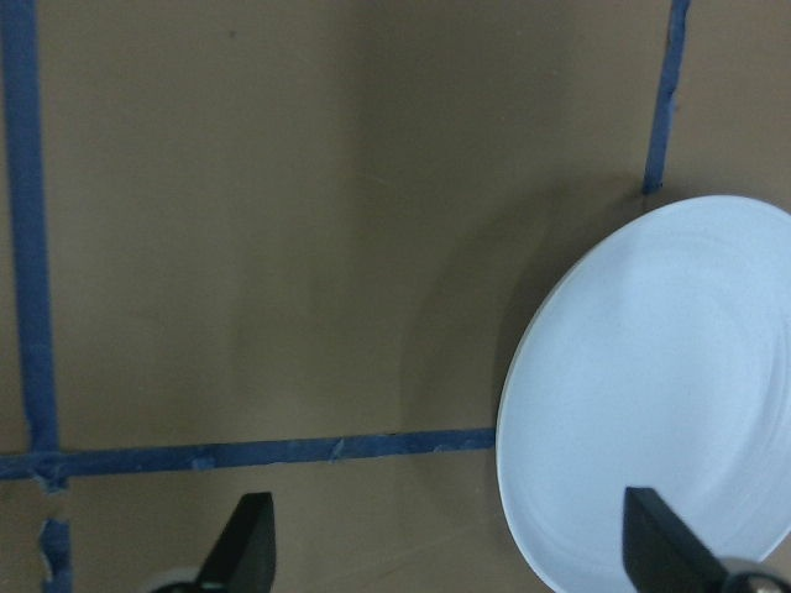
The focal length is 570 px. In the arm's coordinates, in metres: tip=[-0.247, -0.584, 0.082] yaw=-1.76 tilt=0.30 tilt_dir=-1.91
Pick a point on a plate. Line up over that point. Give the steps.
Plate: at (647, 379)
Where the gripper would land: (371, 408)
Gap right in the picture: about 0.136 m
Gap up in the picture: about -0.002 m
Picture right, in the arm's axes = (cos(yaw), sin(yaw)) = (cos(-1.76), sin(-1.76)) = (-0.188, -0.982)
Picture up, in the arm's axes = (-sin(yaw), cos(yaw)) = (0.982, -0.188)
Move = gap right * picture right + gap up * picture up = 0.136 * (-0.188, -0.982) + (-0.002) * (0.982, -0.188) = (-0.028, -0.133) m
Goal = tip + move = (-0.247, -0.584) + (-0.028, -0.133) = (-0.275, -0.717) m
Distance to move = sqrt((-0.028)^2 + (-0.133)^2) = 0.136 m
Lined up already (within 0.02 m)? 0.136 >= 0.02, so no
